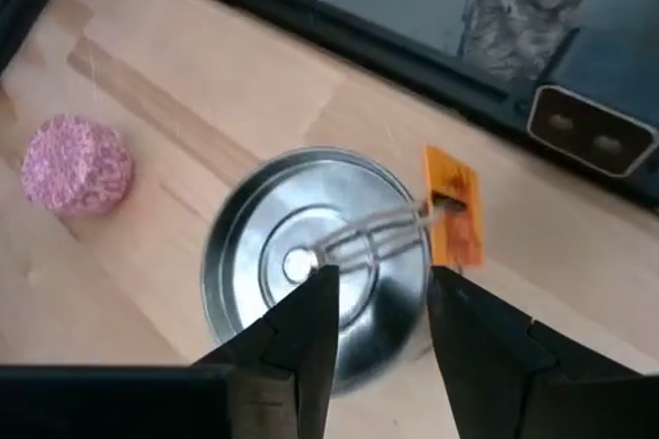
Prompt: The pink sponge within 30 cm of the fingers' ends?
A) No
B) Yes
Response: B

